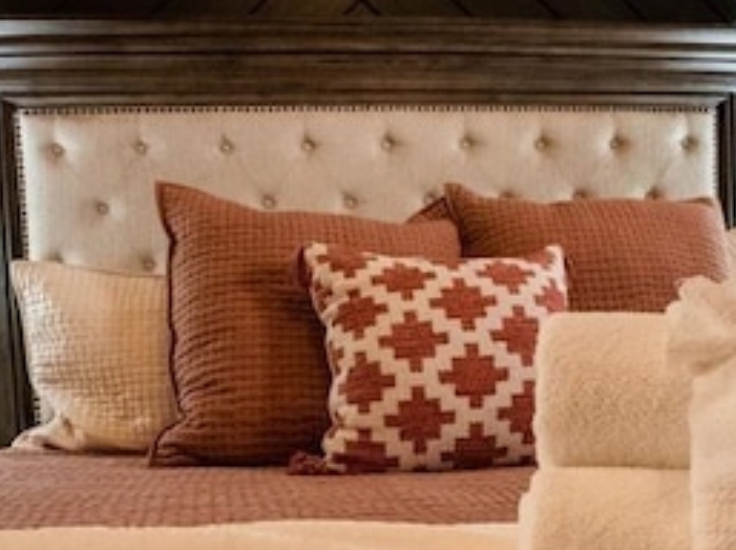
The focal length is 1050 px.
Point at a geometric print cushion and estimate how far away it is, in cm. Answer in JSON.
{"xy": [431, 356], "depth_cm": 183.5}
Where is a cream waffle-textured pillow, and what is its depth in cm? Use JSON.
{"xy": [95, 356], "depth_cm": 227.2}
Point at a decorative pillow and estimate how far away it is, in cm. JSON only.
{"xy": [256, 325], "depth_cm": 201.4}
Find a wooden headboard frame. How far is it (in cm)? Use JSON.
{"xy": [299, 81], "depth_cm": 272.1}
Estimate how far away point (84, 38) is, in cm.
262.8
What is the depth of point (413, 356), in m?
1.836
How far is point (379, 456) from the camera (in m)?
1.825
